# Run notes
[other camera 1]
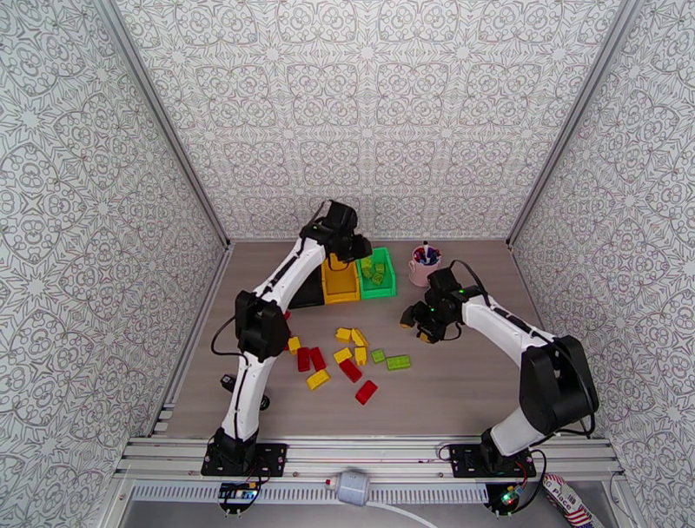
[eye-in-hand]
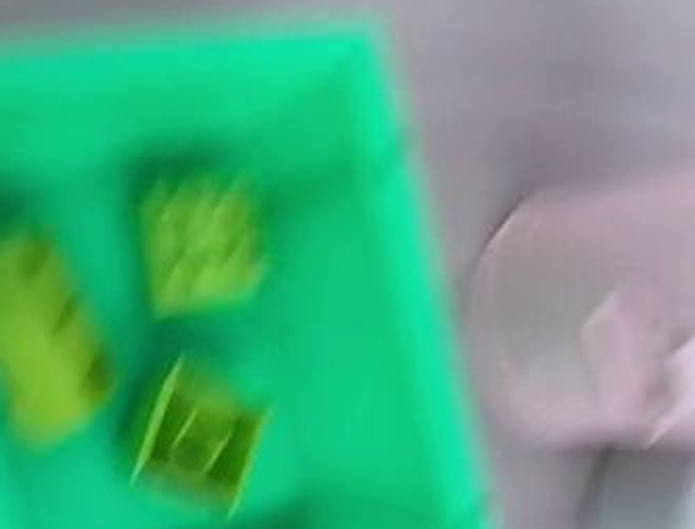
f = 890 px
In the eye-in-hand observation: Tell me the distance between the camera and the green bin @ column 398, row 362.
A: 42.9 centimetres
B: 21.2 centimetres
B
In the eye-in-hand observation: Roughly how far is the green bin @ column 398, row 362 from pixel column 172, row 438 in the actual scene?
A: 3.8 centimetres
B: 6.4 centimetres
B
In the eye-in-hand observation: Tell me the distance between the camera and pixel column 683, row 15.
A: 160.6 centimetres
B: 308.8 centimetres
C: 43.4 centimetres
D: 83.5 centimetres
C
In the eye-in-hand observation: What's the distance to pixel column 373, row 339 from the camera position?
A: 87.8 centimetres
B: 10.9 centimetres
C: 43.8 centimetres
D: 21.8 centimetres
D
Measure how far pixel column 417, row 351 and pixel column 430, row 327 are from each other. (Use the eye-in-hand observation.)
0.7 centimetres.
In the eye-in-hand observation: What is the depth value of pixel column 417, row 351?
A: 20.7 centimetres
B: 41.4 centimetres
A
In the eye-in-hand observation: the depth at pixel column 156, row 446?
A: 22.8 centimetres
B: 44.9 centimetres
A
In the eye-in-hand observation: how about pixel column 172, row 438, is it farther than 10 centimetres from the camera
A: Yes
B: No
A
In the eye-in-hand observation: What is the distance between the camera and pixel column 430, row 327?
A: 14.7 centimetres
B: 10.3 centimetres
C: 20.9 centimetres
C
